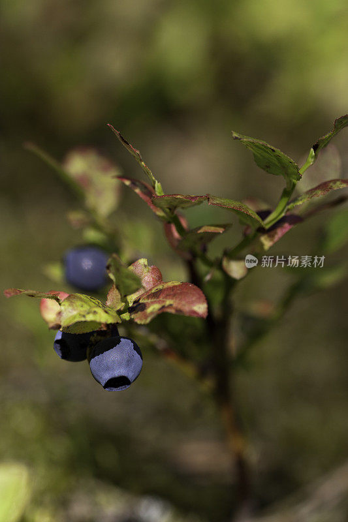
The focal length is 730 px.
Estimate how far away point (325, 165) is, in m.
0.122
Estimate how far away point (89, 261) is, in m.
0.133
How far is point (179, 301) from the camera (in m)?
0.093
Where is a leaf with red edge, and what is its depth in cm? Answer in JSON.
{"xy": [169, 302], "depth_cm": 9.4}
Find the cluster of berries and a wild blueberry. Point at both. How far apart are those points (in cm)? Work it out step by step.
Cluster of berries: at (98, 343), depth ~ 10.1 cm
Wild blueberry: at (115, 363), depth ~ 9.6 cm
Gap across the image ~ 0.3 cm
Depth gap = 10.1 - 9.6 = 0.5 cm
Straight-line distance = sqrt(gap across the image**2 + depth gap**2) = sqrt(0.3**2 + 0.5**2) = 0.6 cm
